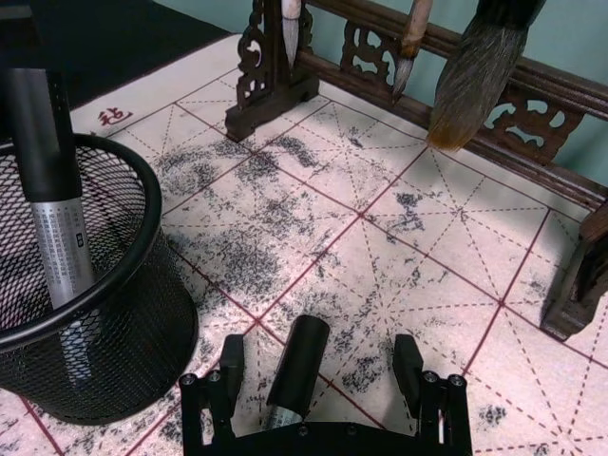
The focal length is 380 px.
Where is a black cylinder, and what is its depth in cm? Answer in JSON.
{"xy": [292, 389], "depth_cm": 16.5}
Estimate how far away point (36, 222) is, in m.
0.14
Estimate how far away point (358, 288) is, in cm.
21.7
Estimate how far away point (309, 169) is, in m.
0.28
